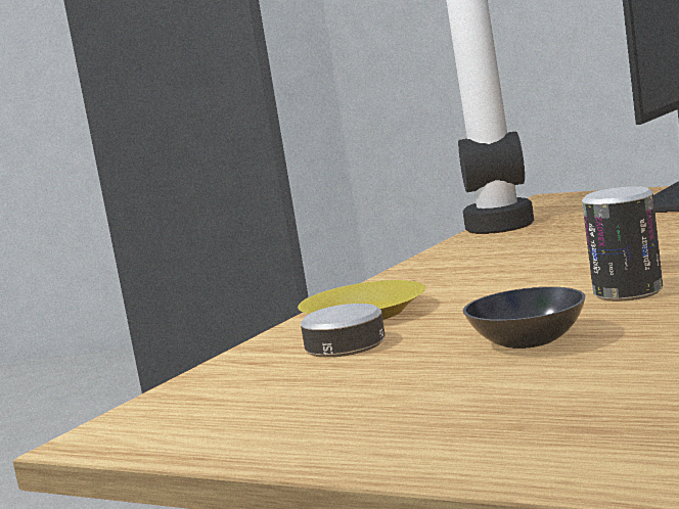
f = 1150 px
1. Report the depth value at the spot at (670, 251). (in feet)
around 4.5 feet
2. Report the depth value at the bowl @ (526, 307). (in feet)
around 3.8 feet
3. Report the depth value at the plate @ (367, 294). (in feet)
around 4.5 feet
4. Report the depth value at the can @ (623, 243). (in feet)
around 3.9 feet
5. Report the depth value at the spot at (585, 267). (in feet)
around 4.5 feet
6. Report the depth value at the spot at (640, 212). (in feet)
around 3.9 feet
7. what is distance of the spot at (473, 154) to the camera
(in feet)
around 5.5 feet
8. Between the plate @ (367, 294) and the spot at (473, 154), what's the distance? (in feet)
around 1.3 feet
